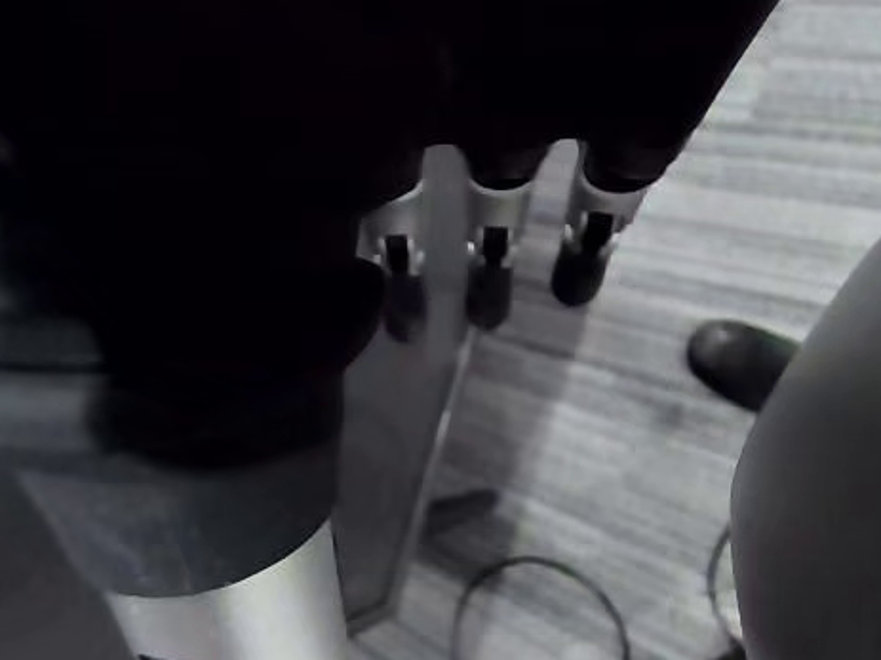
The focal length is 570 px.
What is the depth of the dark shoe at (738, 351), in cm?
52.5
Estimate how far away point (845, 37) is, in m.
0.50
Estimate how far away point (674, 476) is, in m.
0.56
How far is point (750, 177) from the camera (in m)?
0.54
